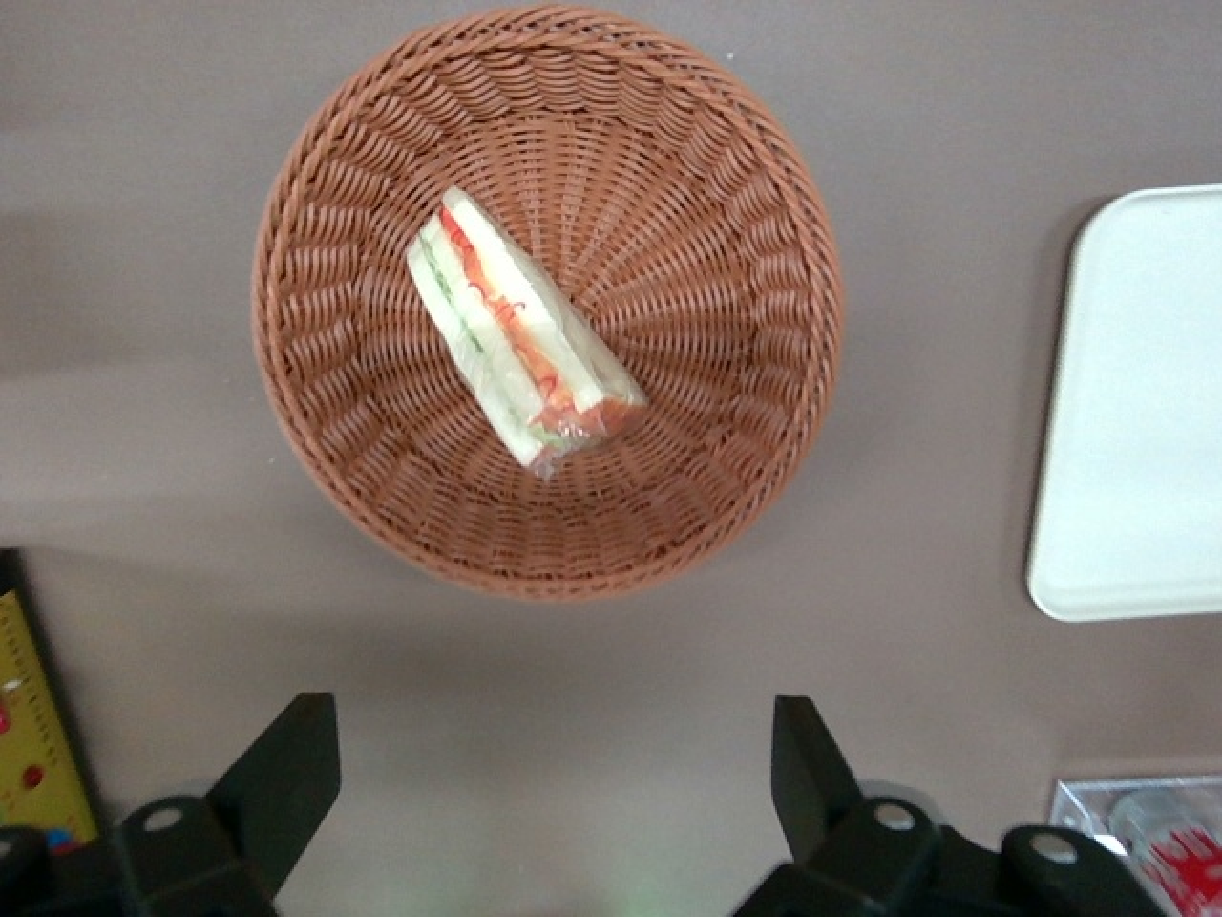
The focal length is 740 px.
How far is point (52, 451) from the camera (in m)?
0.441
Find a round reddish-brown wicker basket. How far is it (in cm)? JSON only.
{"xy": [617, 151], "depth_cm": 37.7}
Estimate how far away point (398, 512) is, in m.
0.410
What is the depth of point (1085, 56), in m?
0.378
